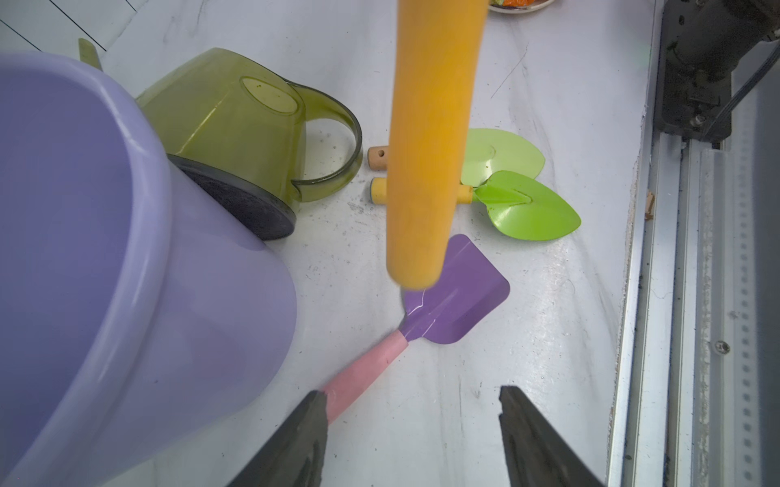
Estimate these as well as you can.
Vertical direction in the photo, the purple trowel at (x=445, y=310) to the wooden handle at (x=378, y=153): up.
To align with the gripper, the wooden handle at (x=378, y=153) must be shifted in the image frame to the right.
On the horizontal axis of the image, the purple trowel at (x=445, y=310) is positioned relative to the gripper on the right.
